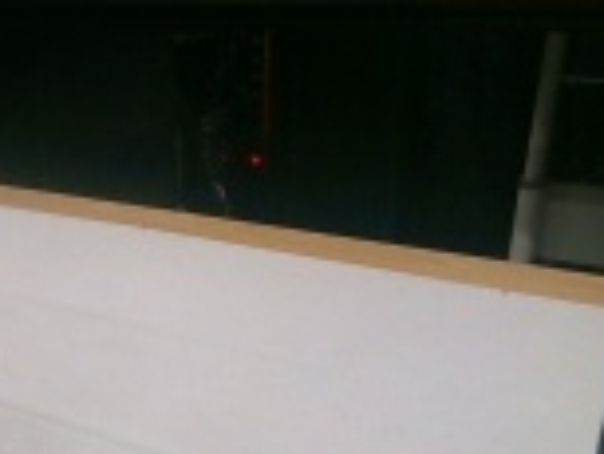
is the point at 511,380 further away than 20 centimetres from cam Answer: Yes
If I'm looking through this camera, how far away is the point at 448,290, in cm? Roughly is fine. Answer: ~43 centimetres
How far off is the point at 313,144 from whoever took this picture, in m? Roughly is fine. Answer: ~2.03 metres
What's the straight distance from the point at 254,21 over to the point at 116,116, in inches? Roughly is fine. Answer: ~21 inches
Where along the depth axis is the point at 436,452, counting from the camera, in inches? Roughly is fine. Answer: ~11 inches
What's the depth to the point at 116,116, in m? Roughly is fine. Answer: ~1.66 metres
